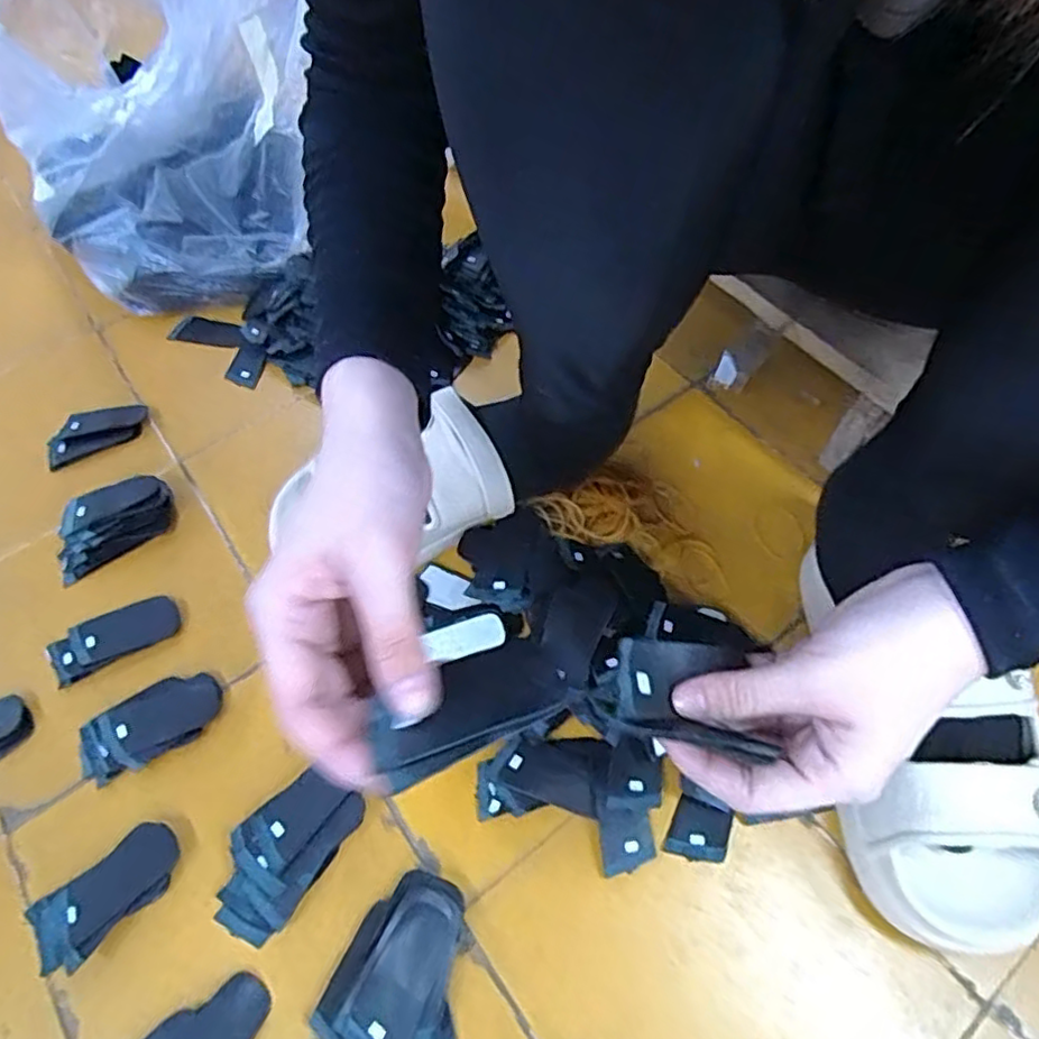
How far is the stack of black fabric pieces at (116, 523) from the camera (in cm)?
54.5
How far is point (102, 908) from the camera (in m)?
0.400
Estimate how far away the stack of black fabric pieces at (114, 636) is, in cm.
49.9
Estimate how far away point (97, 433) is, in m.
0.599
